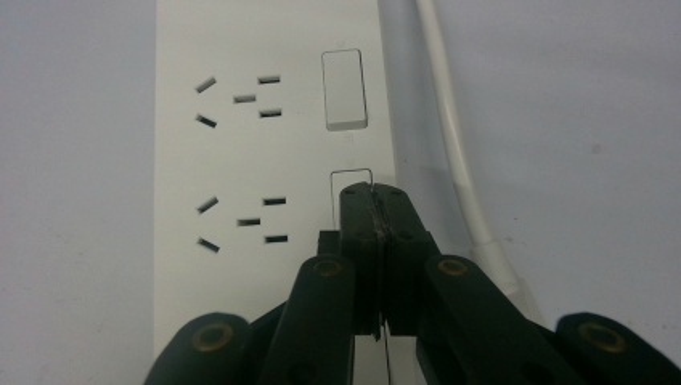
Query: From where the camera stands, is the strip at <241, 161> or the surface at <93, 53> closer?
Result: The strip at <241, 161> is closer to the camera.
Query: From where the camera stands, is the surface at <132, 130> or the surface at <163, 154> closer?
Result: The surface at <163, 154> is closer to the camera.
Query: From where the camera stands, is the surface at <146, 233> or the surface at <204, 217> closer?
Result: The surface at <204, 217> is closer to the camera.
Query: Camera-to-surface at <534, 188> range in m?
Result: 0.14 m, roughly.
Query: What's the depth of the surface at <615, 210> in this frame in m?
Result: About 0.13 m.
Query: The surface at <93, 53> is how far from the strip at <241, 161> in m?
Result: Just about 0.10 m.
